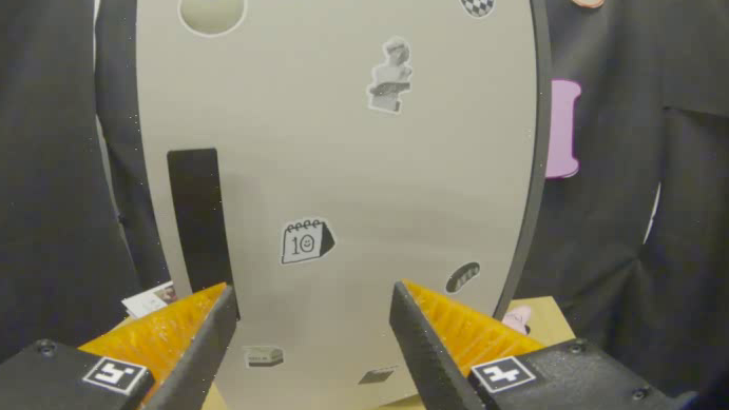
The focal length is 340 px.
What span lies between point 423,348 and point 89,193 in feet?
3.535

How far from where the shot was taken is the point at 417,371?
120 mm

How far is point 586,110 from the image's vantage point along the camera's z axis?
81.5 cm

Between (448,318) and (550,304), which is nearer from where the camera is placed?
(448,318)

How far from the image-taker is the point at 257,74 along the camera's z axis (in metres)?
0.208

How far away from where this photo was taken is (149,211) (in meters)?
0.916

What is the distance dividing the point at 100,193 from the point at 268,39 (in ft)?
3.179

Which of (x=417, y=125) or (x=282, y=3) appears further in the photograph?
(x=417, y=125)

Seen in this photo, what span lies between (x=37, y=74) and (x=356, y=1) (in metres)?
0.985

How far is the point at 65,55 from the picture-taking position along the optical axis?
0.602 metres

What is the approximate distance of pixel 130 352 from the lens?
8.5 cm

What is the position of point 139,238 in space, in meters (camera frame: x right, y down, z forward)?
(-0.734, 0.159, 0.954)

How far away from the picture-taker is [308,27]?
20.8 centimetres

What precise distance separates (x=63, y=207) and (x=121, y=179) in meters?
0.233

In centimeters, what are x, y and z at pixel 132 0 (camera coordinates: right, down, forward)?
(-71.8, -73.1, 69.2)

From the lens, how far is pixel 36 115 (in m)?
0.575

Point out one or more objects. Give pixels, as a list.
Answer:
- pale ball (212, 7)
- calendar (306, 239)
- shoe cabinet door (347, 131)

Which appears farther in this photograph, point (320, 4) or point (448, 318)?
point (320, 4)
